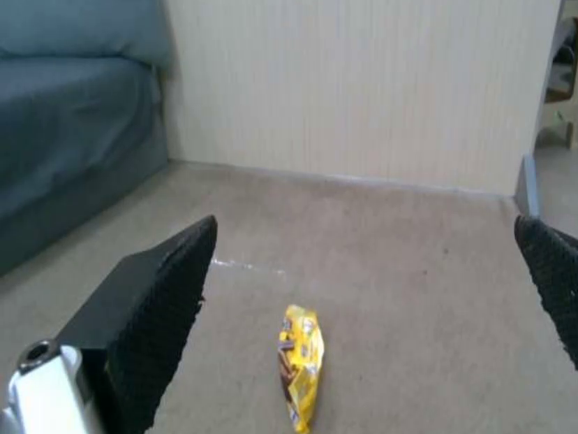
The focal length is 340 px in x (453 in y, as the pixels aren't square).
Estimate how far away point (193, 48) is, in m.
1.111
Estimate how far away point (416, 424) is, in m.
0.504
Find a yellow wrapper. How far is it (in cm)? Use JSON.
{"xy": [301, 342], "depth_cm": 60.9}
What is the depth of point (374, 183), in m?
1.128
